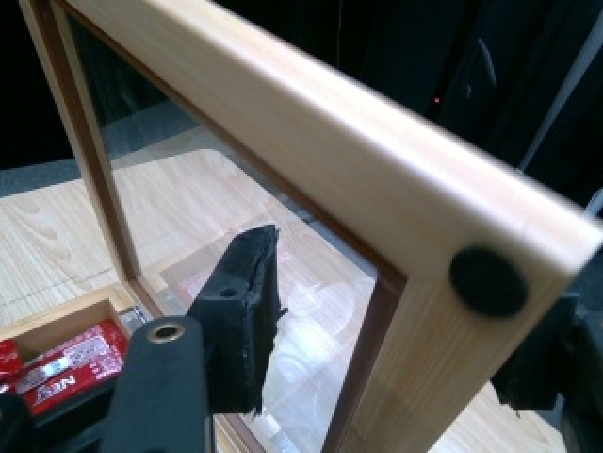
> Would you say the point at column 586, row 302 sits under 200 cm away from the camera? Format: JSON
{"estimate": true}
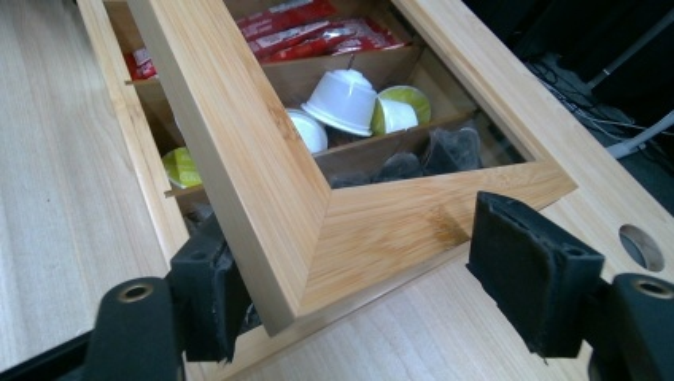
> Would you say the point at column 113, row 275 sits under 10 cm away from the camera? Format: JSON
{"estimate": false}
